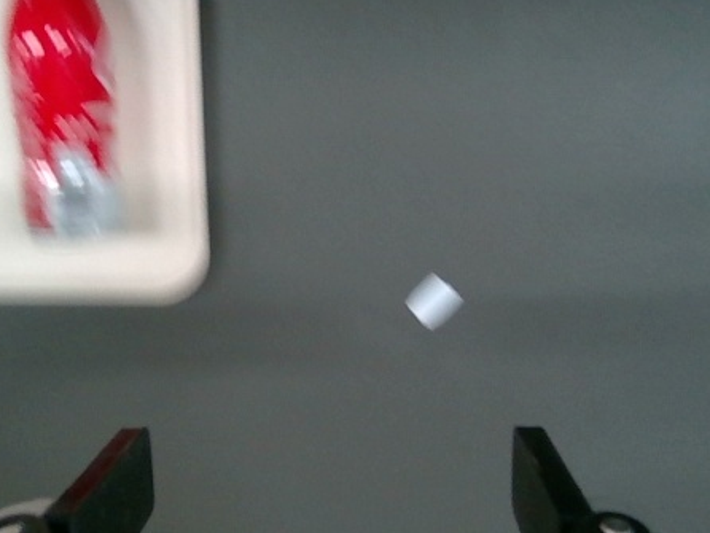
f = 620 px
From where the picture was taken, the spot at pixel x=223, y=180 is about 384 millimeters away.
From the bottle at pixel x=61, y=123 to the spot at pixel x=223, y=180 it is 106 millimeters.
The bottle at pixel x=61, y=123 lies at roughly 300 millimeters from the camera.
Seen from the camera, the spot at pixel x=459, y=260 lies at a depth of 403 millimeters.
